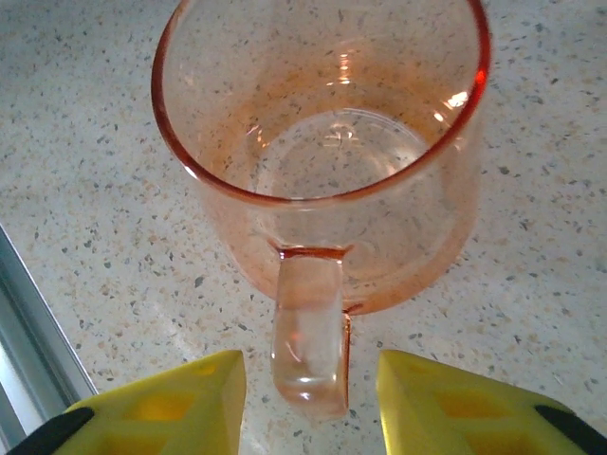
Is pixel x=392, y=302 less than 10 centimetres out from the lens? No.
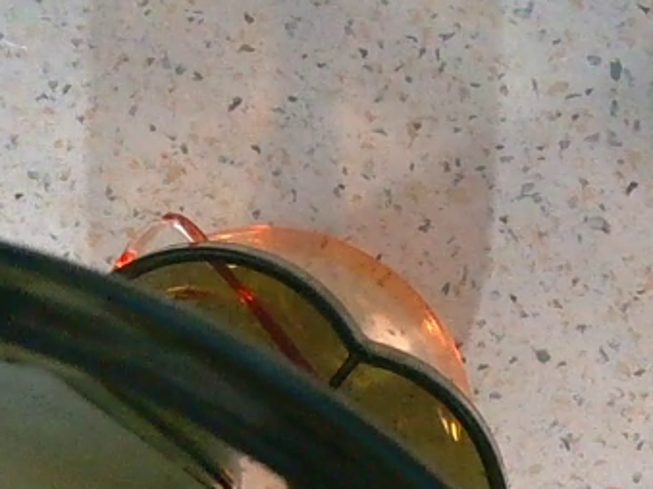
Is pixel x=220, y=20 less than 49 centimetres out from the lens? Yes.
